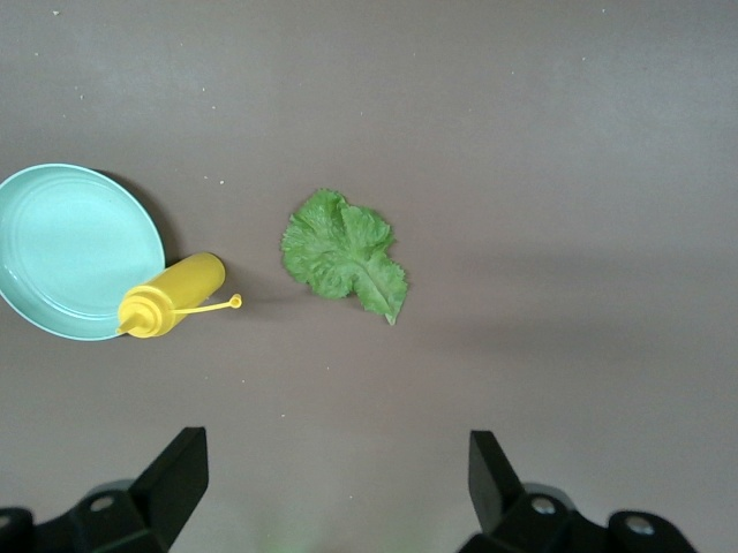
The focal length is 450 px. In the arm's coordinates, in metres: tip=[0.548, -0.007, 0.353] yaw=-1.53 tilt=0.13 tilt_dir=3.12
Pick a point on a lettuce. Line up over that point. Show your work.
Lettuce: at (341, 255)
Spot straight below the gripper: (361, 256)
Error right in the image ~ -0.022 m
Error up in the image ~ 0.002 m
Image right, in the arm's axes = (cos(yaw), sin(yaw)) = (cos(-1.53), sin(-1.53)) = (0.041, -0.999)
Image up, in the arm's axes = (-sin(yaw), cos(yaw)) = (0.999, 0.041)
Move = error right * image right + error up * image up = -0.022 * (0.041, -0.999) + 0.002 * (0.999, 0.041) = (0.001, 0.022) m
Target = tip + move = (0.548, -0.007) + (0.001, 0.022) = (0.549, 0.015) m
Length of the move = sqrt(0.001**2 + 0.022**2) = 0.022 m
Lined up to begin with (within 0.02 m)? 0.022 >= 0.02, so no
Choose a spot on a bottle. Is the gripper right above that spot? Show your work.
Bottle: at (172, 297)
Spot straight below the gripper: (361, 256)
Error right in the image ~ -0.162 m
Error up in the image ~ -0.010 m
Image right, in the arm's axes = (cos(yaw), sin(yaw)) = (cos(-1.53), sin(-1.53)) = (0.041, -0.999)
Image up, in the arm's axes = (-sin(yaw), cos(yaw)) = (0.999, 0.041)
Move = error right * image right + error up * image up = -0.162 * (0.041, -0.999) + (-0.010) * (0.999, 0.041) = (-0.017, 0.161) m
Target = tip + move = (0.548, -0.007) + (-0.017, 0.161) = (0.531, 0.154) m
Length of the move = sqrt((-0.017)**2 + 0.161**2) = 0.162 m
Lined up (within 0.02 m)? 0.162 >= 0.02, so no
